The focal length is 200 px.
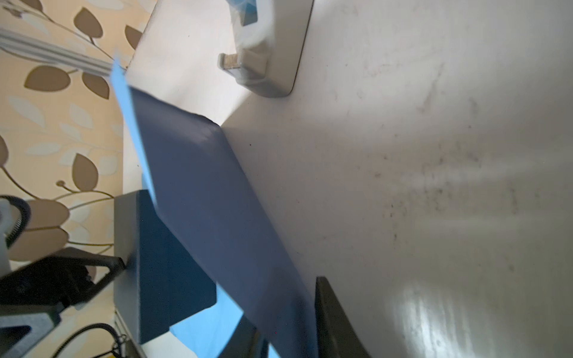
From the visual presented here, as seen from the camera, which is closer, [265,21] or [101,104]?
[265,21]

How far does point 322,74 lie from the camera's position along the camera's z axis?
140 mm

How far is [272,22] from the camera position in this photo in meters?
0.135

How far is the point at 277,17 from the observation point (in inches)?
5.33

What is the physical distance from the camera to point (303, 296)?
134mm

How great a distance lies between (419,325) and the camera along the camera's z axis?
10.2cm

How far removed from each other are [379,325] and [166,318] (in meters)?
0.181

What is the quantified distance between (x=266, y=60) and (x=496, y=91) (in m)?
0.126

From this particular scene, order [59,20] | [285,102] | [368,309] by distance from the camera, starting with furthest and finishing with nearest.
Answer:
[59,20] > [285,102] > [368,309]

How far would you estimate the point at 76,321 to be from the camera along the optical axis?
58.8 cm

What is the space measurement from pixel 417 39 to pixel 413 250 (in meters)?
0.102

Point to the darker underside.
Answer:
(211, 202)

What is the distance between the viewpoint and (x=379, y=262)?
0.115 m

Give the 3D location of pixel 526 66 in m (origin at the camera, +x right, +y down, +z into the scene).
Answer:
(0.093, -0.040, 0.079)

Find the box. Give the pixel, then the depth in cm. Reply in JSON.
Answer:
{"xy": [167, 272], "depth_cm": 18.7}

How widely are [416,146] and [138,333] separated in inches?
9.71

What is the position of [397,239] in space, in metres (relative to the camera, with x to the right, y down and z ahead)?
(0.059, 0.032, 0.109)

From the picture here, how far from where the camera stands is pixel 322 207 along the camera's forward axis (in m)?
0.139
